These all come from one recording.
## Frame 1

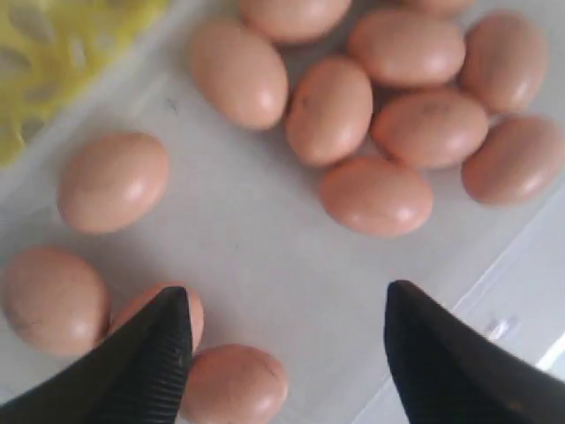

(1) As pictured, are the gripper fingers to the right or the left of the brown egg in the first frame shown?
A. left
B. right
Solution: B.
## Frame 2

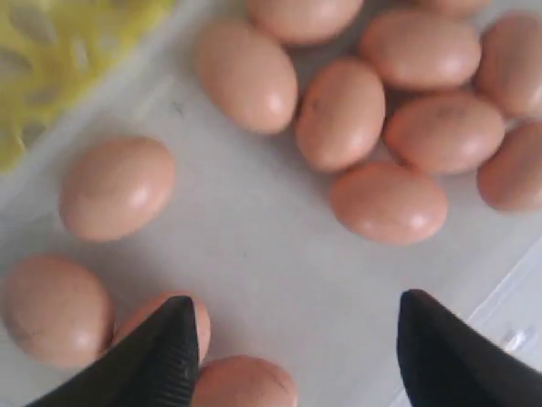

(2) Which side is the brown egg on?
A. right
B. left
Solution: B.
